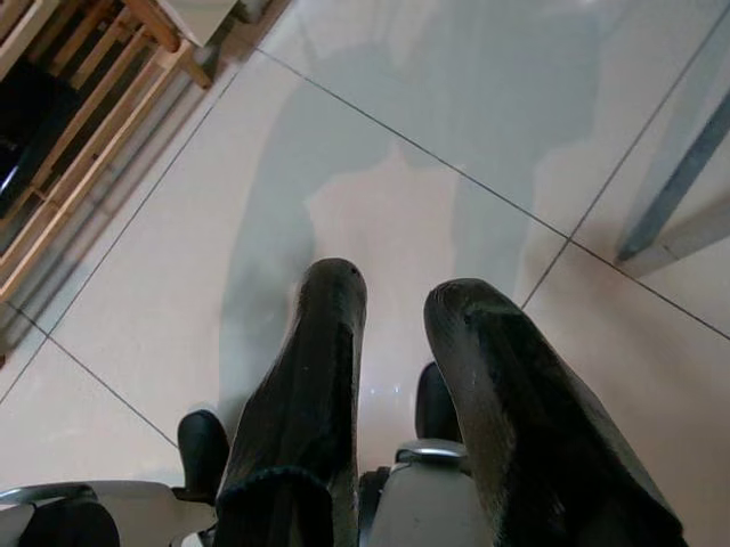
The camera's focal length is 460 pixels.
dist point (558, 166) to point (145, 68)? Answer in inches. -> 24.6 in
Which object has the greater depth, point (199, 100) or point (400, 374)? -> point (199, 100)
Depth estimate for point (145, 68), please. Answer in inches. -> 27.1 in
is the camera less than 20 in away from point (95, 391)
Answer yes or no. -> no
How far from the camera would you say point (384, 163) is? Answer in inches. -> 27.5 in
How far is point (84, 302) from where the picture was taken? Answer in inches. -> 29.4 in
